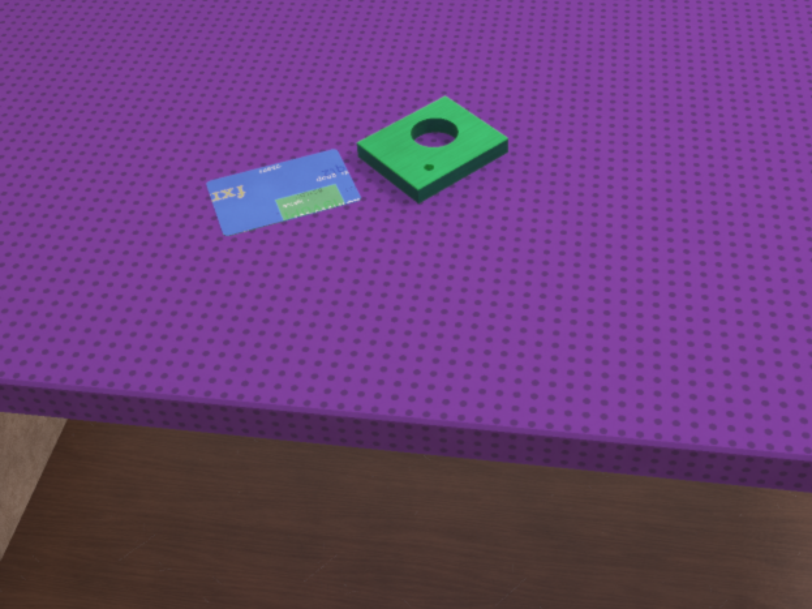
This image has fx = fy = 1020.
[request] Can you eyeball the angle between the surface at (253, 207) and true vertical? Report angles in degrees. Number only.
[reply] 90
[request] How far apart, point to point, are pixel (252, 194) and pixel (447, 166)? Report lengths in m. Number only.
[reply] 0.122
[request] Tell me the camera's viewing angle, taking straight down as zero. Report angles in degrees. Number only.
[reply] 43
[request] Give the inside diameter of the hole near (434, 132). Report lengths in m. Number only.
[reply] 0.031
